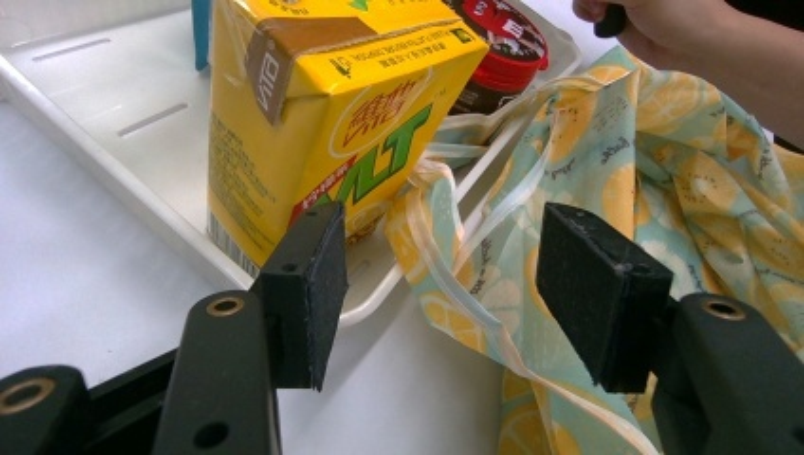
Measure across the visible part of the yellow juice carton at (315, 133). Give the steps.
True size ≈ 7.3 cm
Edge pixels: (209, 133), (433, 133)
Size in the image = 433 − 209 = 224 px
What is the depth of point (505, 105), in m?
0.218
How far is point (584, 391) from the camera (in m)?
0.115
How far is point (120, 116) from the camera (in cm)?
18.8
